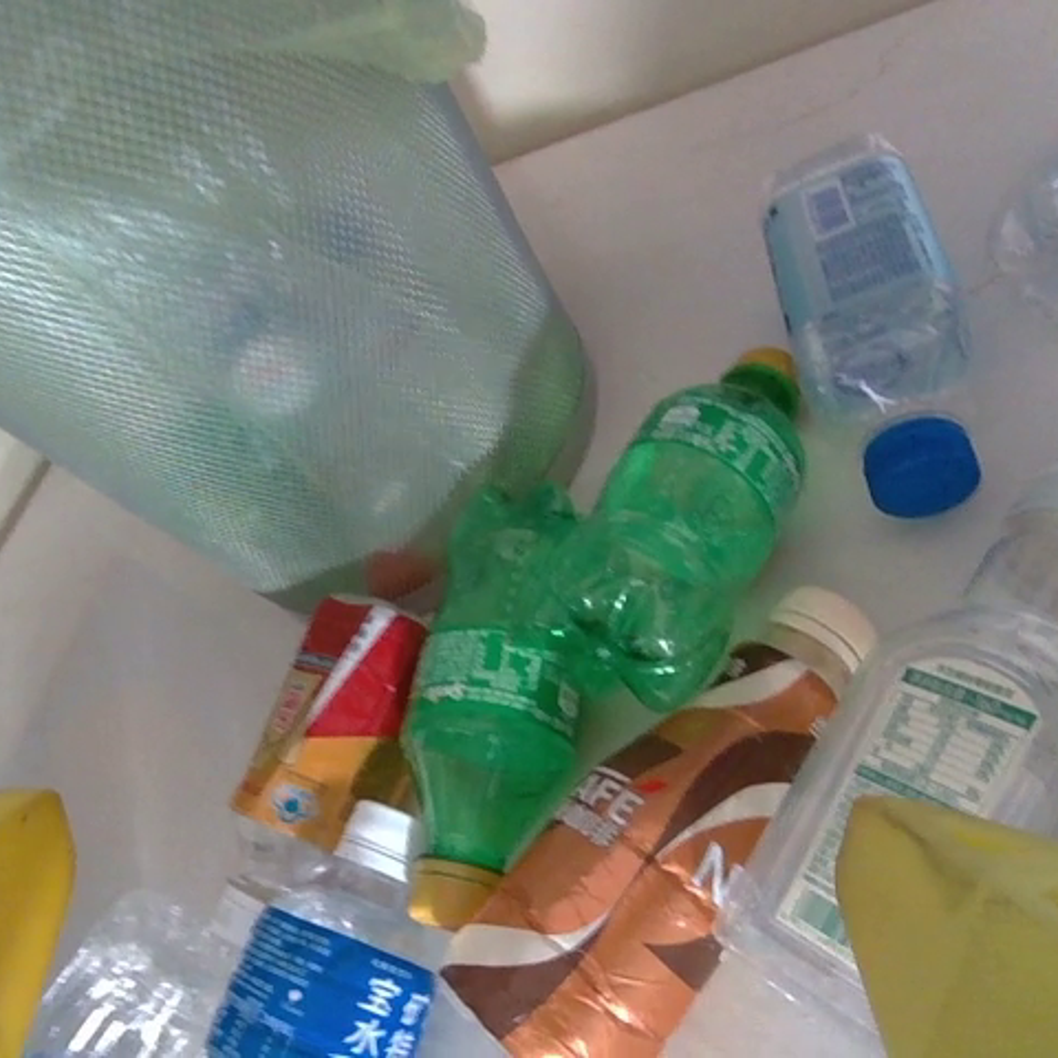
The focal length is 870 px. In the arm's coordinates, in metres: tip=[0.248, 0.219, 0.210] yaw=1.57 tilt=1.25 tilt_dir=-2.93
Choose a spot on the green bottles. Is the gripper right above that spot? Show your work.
Green bottles: pixel (492, 695)
Where the gripper would land: below the picture
Gap right in the picture ≈ -0.069 m
Gap up in the picture ≈ 0.108 m
Picture right, in the arm's axes = (cos(yaw), sin(yaw)) = (cos(1.57), sin(1.57)) = (0.001, 1.000)
Picture up, in the arm's axes = (-sin(yaw), cos(yaw)) = (-1.000, 0.001)
Move = gap right * picture right + gap up * picture up = -0.069 * (0.001, 1.000) + 0.108 * (-1.000, 0.001) = (-0.108, -0.069) m
New position = tip + move = (0.248, 0.219) + (-0.108, -0.069) = (0.140, 0.150) m
Distance to move = sqrt((-0.108)^2 + (-0.069)^2) = 0.128 m
Lined up (within 0.02 m)? 0.128 >= 0.02, so no
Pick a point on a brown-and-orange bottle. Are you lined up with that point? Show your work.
Brown-and-orange bottle: pixel (622, 871)
Where the gripper would land: below the picture
Gap right in the picture ≈ -0.032 m
Gap up in the picture ≈ 0.045 m
Picture right, in the arm's axes = (cos(yaw), sin(yaw)) = (cos(1.57), sin(1.57)) = (0.001, 1.000)
Picture up, in the arm's axes = (-sin(yaw), cos(yaw)) = (-1.000, 0.001)
Move = gap right * picture right + gap up * picture up = -0.032 * (0.001, 1.000) + 0.045 * (-1.000, 0.001) = (-0.045, -0.032) m
New position = tip + move = (0.248, 0.219) + (-0.045, -0.032) = (0.203, 0.187) m
Distance to move = sqrt((-0.045)^2 + (-0.032)^2) = 0.055 m
Lined up (within 0.02 m)? 0.055 >= 0.02, so no
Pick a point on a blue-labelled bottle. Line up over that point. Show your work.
Blue-labelled bottle: pixel (320, 981)
Where the gripper would land: below the picture
Gap right in the picture ≈ -0.128 m
Gap up in the picture ≈ 0.029 m
Picture right, in the arm's axes = (cos(yaw), sin(yaw)) = (cos(1.57), sin(1.57)) = (0.001, 1.000)
Picture up, in the arm's axes = (-sin(yaw), cos(yaw)) = (-1.000, 0.001)
Move = gap right * picture right + gap up * picture up = -0.128 * (0.001, 1.000) + 0.029 * (-1.000, 0.001) = (-0.029, -0.128) m
New position = tip + move = (0.248, 0.219) + (-0.029, -0.128) = (0.219, 0.091) m
Distance to move = sqrt((-0.029)^2 + (-0.128)^2) = 0.131 m
Lined up before the move (within 0.02 m)? 0.131 >= 0.02, so no
